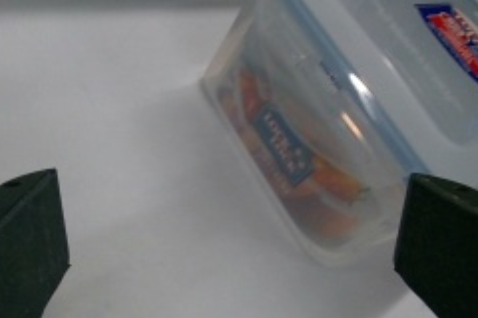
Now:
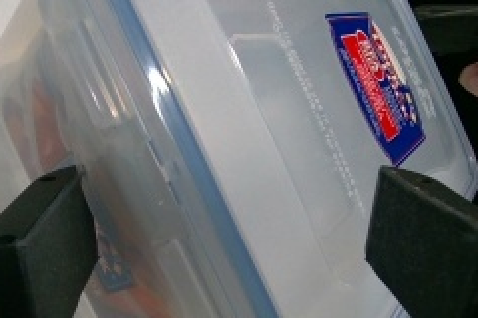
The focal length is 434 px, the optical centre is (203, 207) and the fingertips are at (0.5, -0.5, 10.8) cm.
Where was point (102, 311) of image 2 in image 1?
[291, 204]
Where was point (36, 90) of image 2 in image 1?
[242, 72]
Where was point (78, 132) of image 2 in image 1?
[274, 83]
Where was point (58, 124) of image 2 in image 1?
[259, 86]
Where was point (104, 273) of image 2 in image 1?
[292, 172]
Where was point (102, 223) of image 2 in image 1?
[290, 137]
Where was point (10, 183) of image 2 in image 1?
[223, 142]
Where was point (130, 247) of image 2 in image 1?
[311, 141]
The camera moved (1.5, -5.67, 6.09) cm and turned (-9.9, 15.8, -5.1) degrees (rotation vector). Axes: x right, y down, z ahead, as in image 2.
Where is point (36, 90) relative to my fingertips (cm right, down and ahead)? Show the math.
Same point in image 1: (242, 72)
Lens distortion: small
Corrected for the turn = (242, 72) rotated by (9.9, -15.8, 5.1) degrees = (136, -19)
Disparity in y = -19 − 90 = -109 px
Pixels from centre = -19 − 207 = -226 px
Depth = (focal length × move down − pixels from centre × move ahead) ÷ disparity = (434 × (-5.67) − (-226) × 6.09) ÷ (-109) = (-2460.78 − (-1376.34)) ÷ (-109) = -1084.44 ÷ (-109) = 9.9 cm
Right of the camera = (x − centre x) × depth ÷ focal length = (36 − 203) × 9.9 ÷ 434 = -3.8 cm
Down from the camera = (y − centre y) × depth ÷ focal length = (90 − 207) × 9.9 ÷ 434 = -2.7 cm
Offset = (right, down, depth) − fingertips = (-3.8, -2.7, 9.9) − (0.5, -0.5, 10.8) = (-4.3, -2.2, -0.9) cm
Would the fingertips close on that exact spot? no
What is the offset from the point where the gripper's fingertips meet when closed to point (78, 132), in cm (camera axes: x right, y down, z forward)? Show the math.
Same point in image 1: (274, 83)
Lens distortion: small
Corrected for the turn = (274, 83) rotated by (9.9, -15.8, 5.1) degrees = (169, 0)
Disparity in y = 0 − 132 = -132 px
Pixels from centre = 0 − 207 = -207 px
Depth = (focal length × move down − pixels from centre × move ahead) ÷ disparity = (434 × (-5.67) − (-207) × 6.09) ÷ (-132) = (-2460.78 − (-1260.63)) ÷ (-132) = -1200.15 ÷ (-132) = 9.1 cm
Right of the camera = (x − centre x) × depth ÷ focal length = (78 − 203) × 9.1 ÷ 434 = -2.6 cm
Down from the camera = (y − centre y) × depth ÷ focal length = (132 − 207) × 9.1 ÷ 434 = -1.6 cm
Offset = (right, down, depth) − fingertips = (-2.6, -1.6, 9.1) − (0.5, -0.5, 10.8) = (-3.1, -1.1, -1.7) cm
Would the fingertips close on that exact spot? maybe
